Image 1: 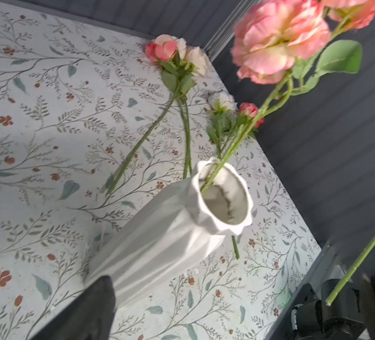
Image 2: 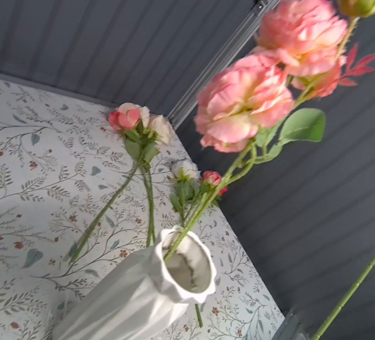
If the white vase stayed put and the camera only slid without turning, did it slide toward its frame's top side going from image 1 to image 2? yes
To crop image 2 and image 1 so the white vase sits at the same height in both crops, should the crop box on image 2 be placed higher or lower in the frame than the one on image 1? lower
